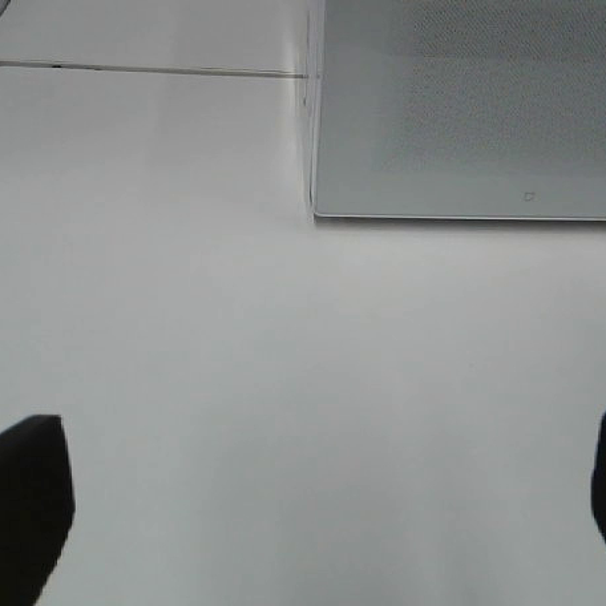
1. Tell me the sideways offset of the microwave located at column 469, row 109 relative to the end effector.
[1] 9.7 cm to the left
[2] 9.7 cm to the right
2
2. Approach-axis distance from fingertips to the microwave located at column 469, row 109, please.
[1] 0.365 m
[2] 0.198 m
1
